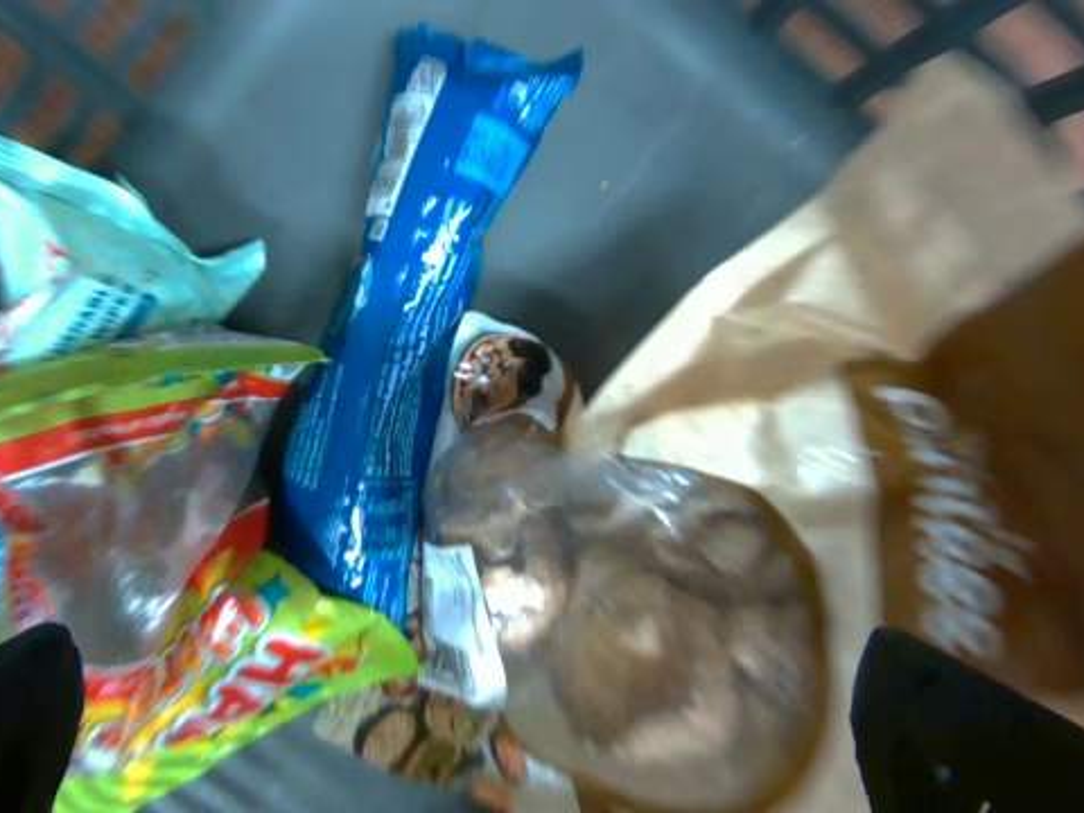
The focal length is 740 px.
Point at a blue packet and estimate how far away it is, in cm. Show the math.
Position in the image: (477, 100)
Edges: (318, 581), (490, 46)
Span in the image = √((490 − 318)² + (581 − 46)²) = 562 px
True span ≈ 16.0 cm
Distance from the camera = focal length × true span ÷ span in the image = 740 × 16.0 ÷ 562 = 21.1 cm
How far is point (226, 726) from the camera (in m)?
0.21
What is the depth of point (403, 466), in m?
0.22
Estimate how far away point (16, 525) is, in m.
0.20
